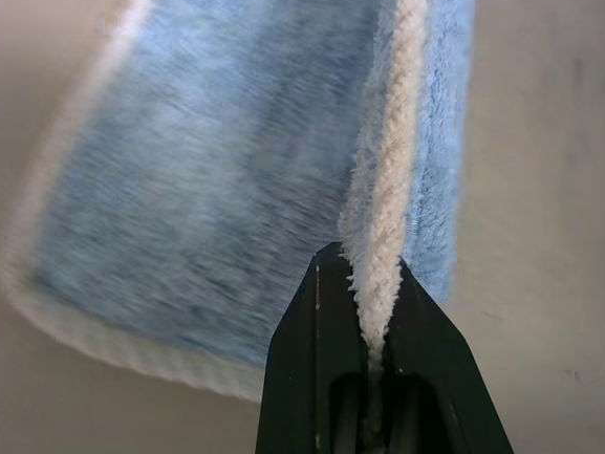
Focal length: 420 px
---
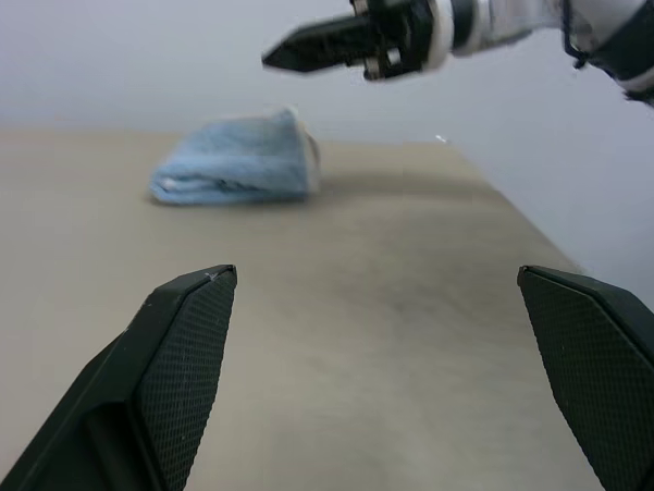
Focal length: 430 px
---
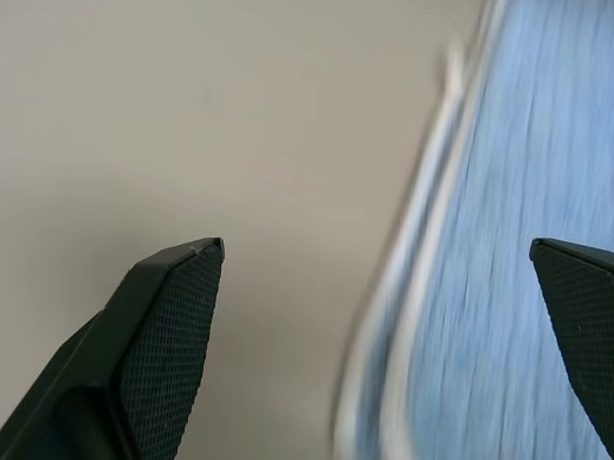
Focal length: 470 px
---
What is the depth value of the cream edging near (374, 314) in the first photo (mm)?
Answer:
66 mm
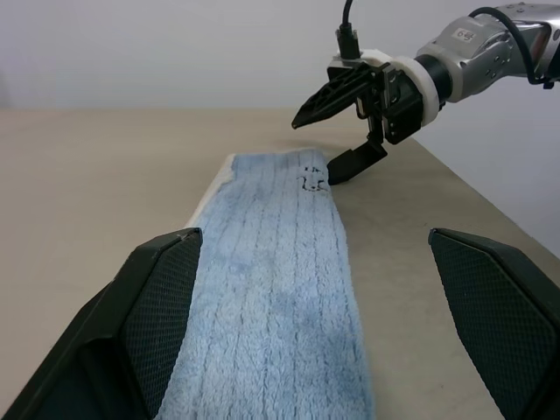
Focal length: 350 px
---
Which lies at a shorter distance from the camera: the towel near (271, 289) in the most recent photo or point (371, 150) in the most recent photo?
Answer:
the towel near (271, 289) in the most recent photo
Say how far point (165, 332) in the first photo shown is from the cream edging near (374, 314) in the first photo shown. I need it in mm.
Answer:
60 mm
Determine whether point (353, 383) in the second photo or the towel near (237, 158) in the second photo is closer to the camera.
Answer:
point (353, 383) in the second photo
